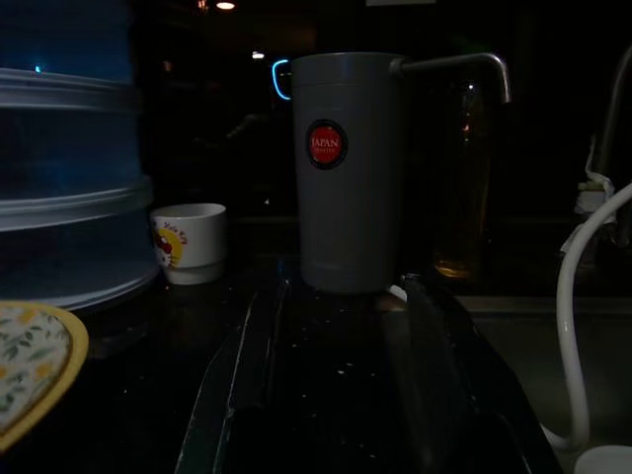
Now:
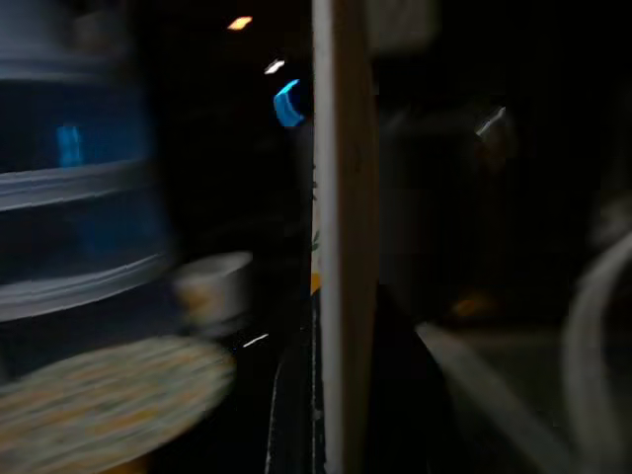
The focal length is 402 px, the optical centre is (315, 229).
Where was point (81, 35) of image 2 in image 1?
out of view
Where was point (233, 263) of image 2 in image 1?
[209, 211]
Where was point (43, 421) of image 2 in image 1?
out of view
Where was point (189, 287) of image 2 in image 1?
[160, 228]
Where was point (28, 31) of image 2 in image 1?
out of view
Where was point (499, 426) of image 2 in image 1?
hidden
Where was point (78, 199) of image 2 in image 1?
[49, 111]
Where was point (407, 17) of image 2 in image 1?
out of view
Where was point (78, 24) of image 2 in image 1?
out of view
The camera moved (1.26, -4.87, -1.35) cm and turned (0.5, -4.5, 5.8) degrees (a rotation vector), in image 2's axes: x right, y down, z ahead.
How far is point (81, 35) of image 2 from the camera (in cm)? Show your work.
Same point in image 1: out of view, so can't triangulate
Estimated depth ≈ 40.6 cm
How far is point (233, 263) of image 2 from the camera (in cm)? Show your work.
Same point in image 1: (209, 211)
Lens distortion: small
Without the rotation = (209, 211) rotated by (-0.5, 4.5, -5.8) degrees = (241, 224)
Shift in y = 224 - 263 = -39 px
Pixels from centre = 224 - 229 = -5 px
Depth = (focal length × move down - pixels from centre × move ahead) / shift = (402 × (-4.87) - (-5) × (-1.35)) / (-39) = (-1957.74 - 6.75) / (-39) = -1964.49 / (-39) = 50.4 cm
